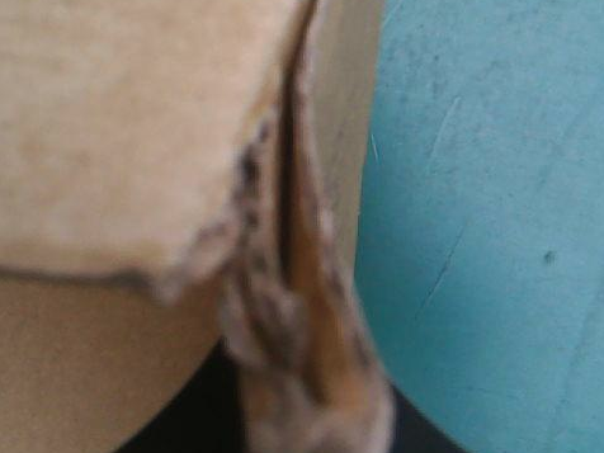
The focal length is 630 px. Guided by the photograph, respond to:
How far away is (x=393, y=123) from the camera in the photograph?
0.810 ft

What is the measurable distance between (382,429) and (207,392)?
2.3cm

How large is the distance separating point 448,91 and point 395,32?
0.03 meters

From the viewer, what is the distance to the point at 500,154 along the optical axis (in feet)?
0.79

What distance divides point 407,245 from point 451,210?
21mm

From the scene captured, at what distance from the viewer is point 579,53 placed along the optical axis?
236 millimetres

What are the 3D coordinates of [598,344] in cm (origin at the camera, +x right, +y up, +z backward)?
(10.6, -4.2, -23.5)

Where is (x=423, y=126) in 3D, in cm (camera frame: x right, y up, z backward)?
(4.7, 3.9, -24.5)

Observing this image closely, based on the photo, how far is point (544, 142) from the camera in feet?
0.78

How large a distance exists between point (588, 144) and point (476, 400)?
0.339 ft

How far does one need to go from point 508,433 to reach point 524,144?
107mm

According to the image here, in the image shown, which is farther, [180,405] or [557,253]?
[557,253]

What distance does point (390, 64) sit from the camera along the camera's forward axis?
0.812 ft

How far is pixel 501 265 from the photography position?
24.0 centimetres

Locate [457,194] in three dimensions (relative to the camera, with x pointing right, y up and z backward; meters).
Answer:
(0.060, 0.012, -0.243)

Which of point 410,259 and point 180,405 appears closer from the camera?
point 180,405

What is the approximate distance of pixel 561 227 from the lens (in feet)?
0.78

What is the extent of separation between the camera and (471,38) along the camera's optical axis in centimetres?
24.3

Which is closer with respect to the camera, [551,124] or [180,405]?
[180,405]

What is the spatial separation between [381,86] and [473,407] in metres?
0.13

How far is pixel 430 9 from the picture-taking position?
0.24m
